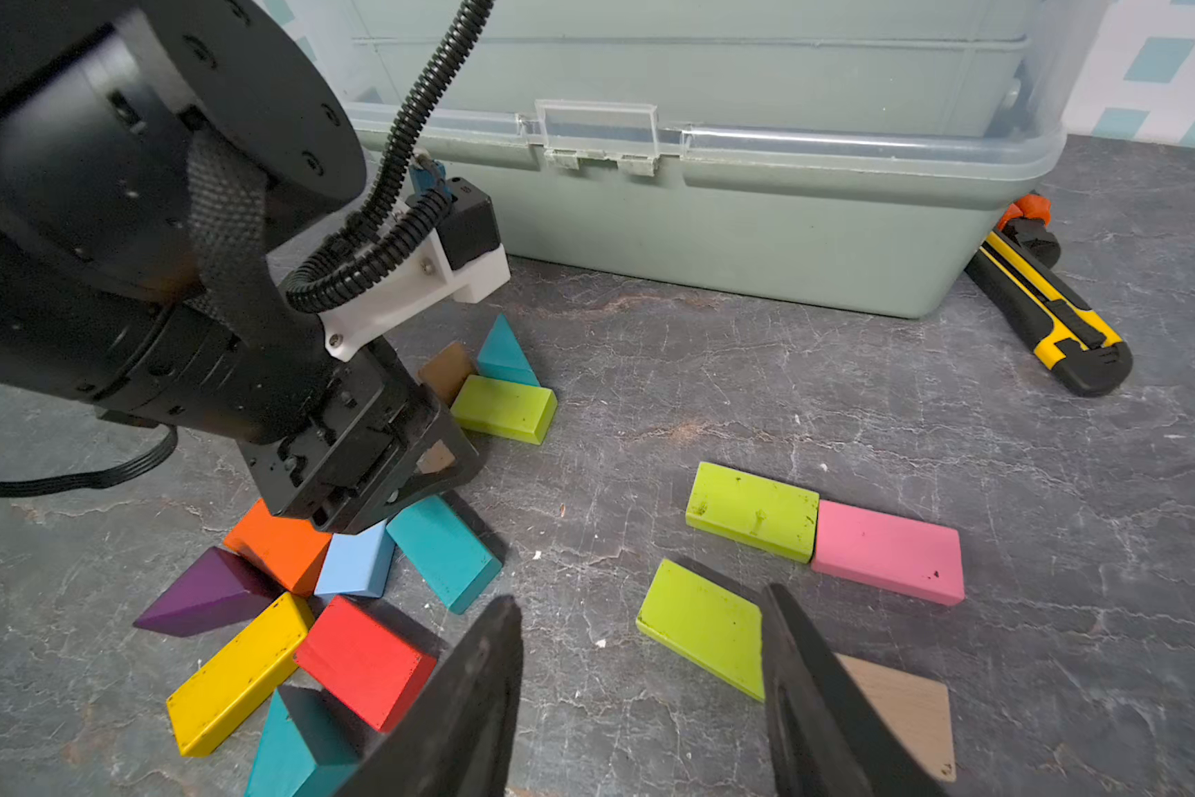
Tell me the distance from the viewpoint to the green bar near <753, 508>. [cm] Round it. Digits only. 23
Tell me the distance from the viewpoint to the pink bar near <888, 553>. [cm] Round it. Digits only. 21
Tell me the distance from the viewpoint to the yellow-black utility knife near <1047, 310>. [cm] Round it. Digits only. 27
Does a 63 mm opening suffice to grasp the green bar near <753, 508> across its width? yep
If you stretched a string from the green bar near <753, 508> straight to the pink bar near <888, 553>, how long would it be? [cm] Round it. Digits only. 6
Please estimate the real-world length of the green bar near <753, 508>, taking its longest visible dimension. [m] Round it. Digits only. 0.06
